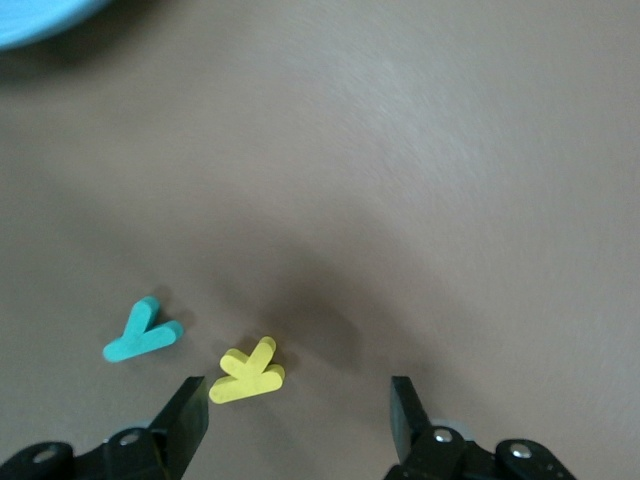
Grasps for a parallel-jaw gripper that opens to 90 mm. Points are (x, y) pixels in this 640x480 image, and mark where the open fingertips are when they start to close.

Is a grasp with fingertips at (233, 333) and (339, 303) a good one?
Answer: No

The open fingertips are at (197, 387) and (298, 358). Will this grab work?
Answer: Yes

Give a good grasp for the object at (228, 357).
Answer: [[227, 323], [262, 411]]

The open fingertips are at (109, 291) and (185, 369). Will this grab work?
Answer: Yes

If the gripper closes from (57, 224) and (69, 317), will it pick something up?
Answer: No

